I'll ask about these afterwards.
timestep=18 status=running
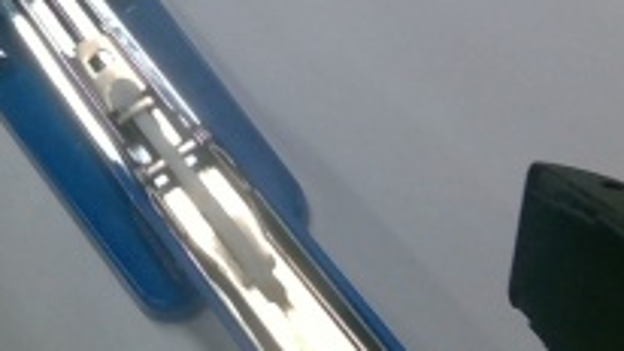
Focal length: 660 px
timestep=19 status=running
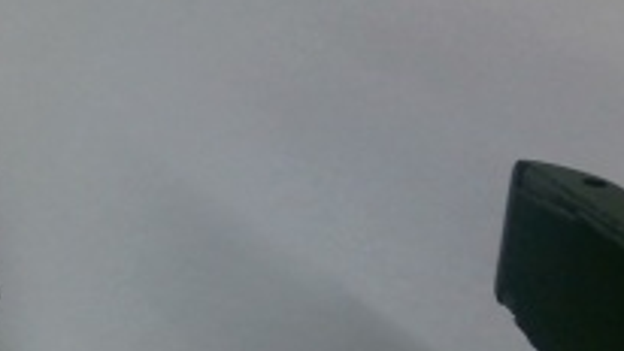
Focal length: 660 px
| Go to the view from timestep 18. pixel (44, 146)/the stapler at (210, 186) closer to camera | the stapler at (210, 186) |
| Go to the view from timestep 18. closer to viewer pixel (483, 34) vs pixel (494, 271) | pixel (494, 271) |
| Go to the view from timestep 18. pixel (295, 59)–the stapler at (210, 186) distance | 6.5 cm |
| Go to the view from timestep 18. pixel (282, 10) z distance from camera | 19.7 cm |
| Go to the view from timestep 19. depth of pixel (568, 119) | 16.9 cm |
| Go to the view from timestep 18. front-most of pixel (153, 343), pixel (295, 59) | pixel (153, 343) |
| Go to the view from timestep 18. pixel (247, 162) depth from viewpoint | 16.4 cm |
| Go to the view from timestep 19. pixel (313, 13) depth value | 18.6 cm |
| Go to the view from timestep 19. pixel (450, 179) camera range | 16.0 cm |
